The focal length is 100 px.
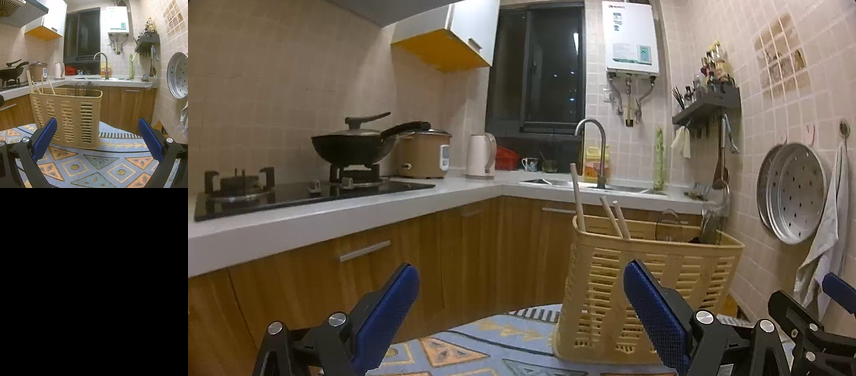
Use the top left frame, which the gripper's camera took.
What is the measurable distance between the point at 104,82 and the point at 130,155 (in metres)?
0.874

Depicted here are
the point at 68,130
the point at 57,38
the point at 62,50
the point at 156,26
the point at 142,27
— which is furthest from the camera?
the point at 62,50

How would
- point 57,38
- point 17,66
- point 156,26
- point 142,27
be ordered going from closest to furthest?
1. point 17,66
2. point 156,26
3. point 142,27
4. point 57,38

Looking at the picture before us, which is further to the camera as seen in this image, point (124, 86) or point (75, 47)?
point (75, 47)

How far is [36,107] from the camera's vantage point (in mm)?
229

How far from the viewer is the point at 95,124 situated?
8.83 inches

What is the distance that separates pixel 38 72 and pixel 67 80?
41.4cm

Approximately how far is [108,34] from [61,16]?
832mm

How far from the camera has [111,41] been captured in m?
1.433

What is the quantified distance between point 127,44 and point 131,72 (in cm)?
46.5

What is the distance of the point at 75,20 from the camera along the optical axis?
157.6 centimetres

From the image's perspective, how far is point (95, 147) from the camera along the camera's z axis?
0.798ft

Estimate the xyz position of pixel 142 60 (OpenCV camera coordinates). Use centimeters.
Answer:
(67.9, -47.5, 122.9)

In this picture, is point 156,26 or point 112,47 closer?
point 156,26

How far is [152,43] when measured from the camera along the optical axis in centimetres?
76.7

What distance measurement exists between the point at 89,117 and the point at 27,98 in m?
0.647

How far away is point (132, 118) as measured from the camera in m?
1.047

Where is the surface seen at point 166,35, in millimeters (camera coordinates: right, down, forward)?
(591, -489, 564)

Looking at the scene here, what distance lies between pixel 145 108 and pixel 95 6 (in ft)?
6.396

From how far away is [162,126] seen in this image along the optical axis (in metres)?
0.680

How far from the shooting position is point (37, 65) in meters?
1.087

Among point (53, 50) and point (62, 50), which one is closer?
point (53, 50)

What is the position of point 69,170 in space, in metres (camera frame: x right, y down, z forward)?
(-0.054, 0.165, 0.165)
